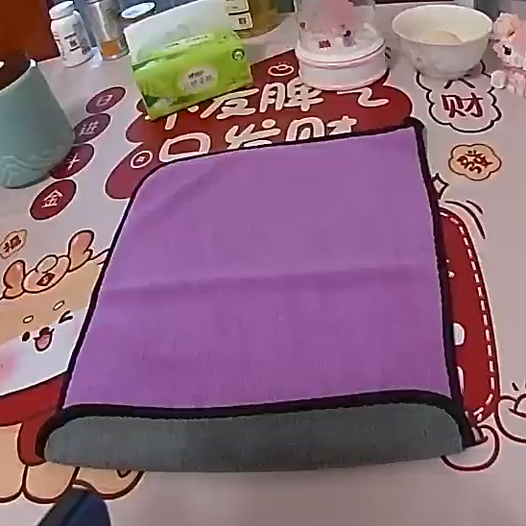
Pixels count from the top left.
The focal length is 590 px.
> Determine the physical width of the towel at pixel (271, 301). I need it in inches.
about 11.7 in
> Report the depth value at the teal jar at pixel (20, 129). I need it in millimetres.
about 540 mm
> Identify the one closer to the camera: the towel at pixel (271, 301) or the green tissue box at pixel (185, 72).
the towel
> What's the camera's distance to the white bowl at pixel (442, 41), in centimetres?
about 60.9 cm
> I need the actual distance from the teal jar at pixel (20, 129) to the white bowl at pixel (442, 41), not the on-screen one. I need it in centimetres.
about 48.0 cm
